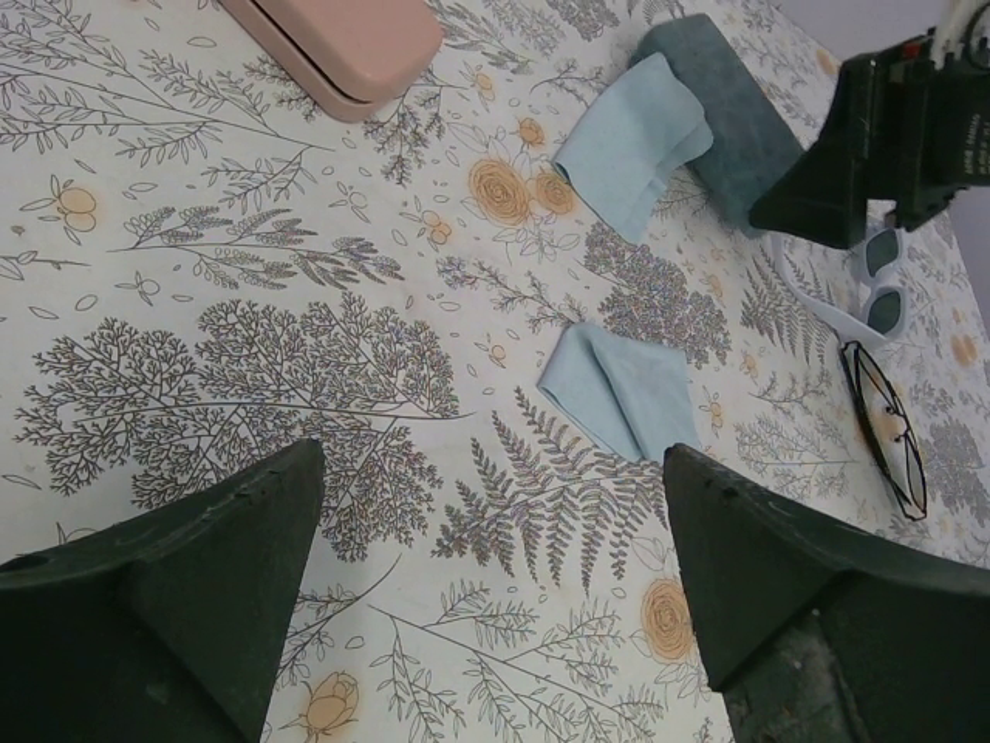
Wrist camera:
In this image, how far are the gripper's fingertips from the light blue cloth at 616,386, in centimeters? The light blue cloth at 616,386 is located 18.4cm from the end effector's fingertips.
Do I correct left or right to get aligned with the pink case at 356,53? Relative to the gripper, the pink case at 356,53 is on the left.
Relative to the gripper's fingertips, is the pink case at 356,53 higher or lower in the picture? The pink case at 356,53 is higher in the picture.
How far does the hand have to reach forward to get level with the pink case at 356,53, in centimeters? Along where the gripper points, the separation between its tips and the pink case at 356,53 is 18.8cm.
